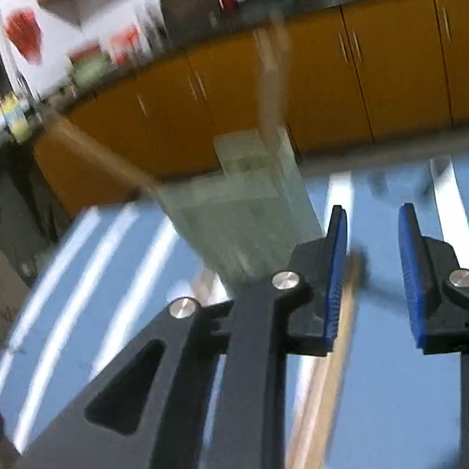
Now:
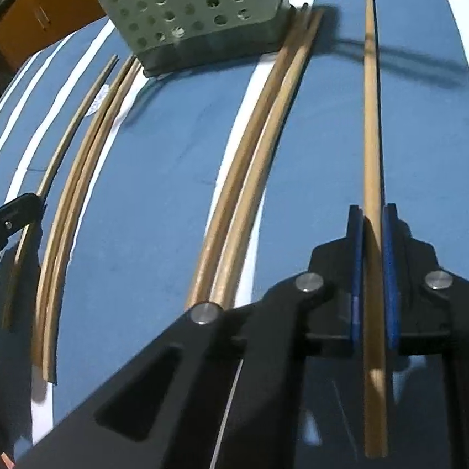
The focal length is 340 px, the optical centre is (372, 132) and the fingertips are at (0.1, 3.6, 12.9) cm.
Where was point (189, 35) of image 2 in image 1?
[257, 268]
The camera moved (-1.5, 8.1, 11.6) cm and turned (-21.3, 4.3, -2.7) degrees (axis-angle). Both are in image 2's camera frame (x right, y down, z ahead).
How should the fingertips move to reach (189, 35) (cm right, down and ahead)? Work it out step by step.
Same point in image 1: (257, 268)
Lens distortion: too large to triangulate
Depth by eye ≈ 20.4 cm
Right of the camera ≈ -12.6 cm
Down from the camera ≈ -6.7 cm
From the fingertips = (right, down, depth) − fingertips = (-12.6, -6.7, 20.4) − (0.1, 3.6, 12.9) = (-12.7, -10.3, 7.5) cm
Between the fingers? no
